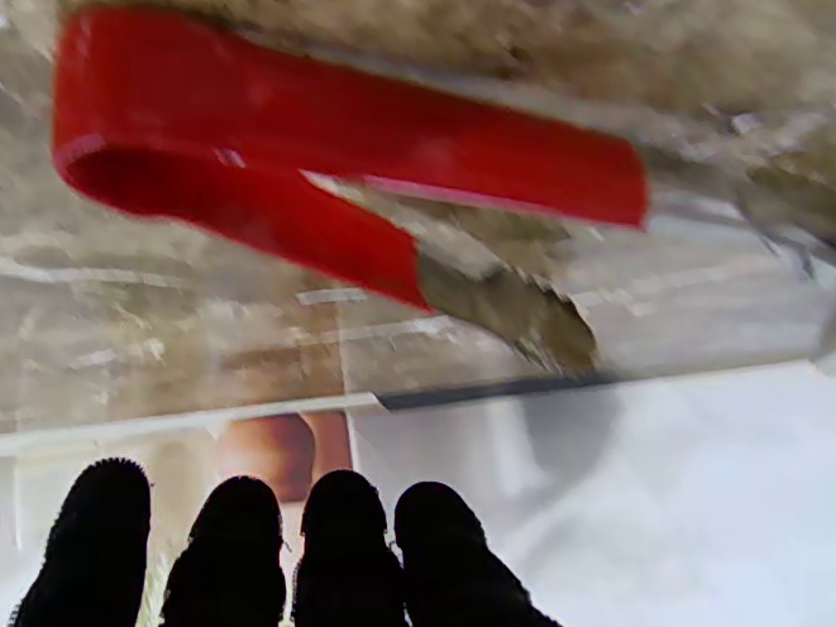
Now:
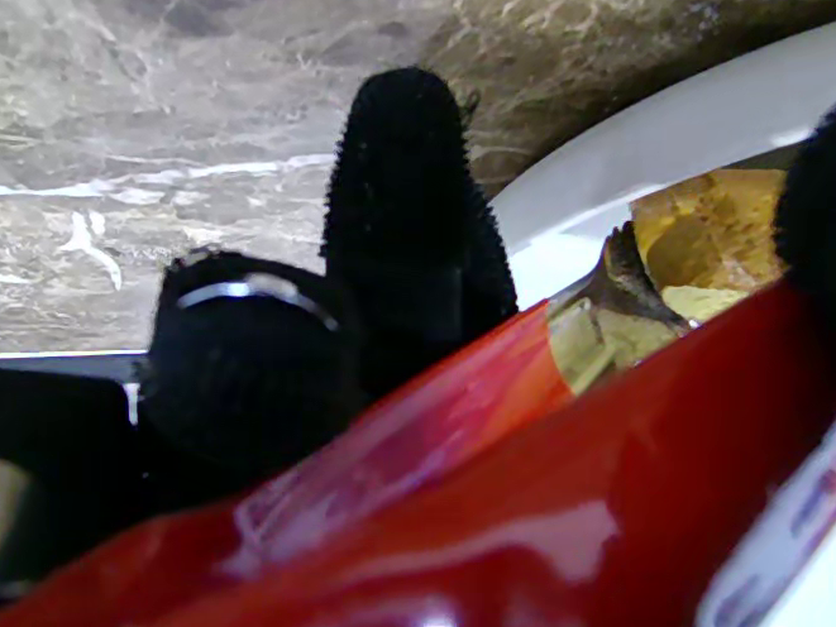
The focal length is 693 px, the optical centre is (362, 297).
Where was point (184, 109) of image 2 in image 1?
[694, 261]
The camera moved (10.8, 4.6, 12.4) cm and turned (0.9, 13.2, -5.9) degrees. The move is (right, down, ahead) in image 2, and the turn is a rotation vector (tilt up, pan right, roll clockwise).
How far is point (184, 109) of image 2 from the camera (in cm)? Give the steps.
In image 1: (694, 261)
Lens distortion: small
Without the rotation = (694, 261) rotated by (-0.9, -13.2, 5.9) degrees = (516, 298)
Disparity in x = 516 - 184 = 332 px
Pixels from centre = 516 - 362 = 154 px
Depth = (focal length × move right - pixels from centre × move ahead) / disparity = (693 × 10.8 - 154 × 12.4) / 332 = (7484.4 - 1909.6) / 332 = 5574.8 / 332 = 16.8 cm
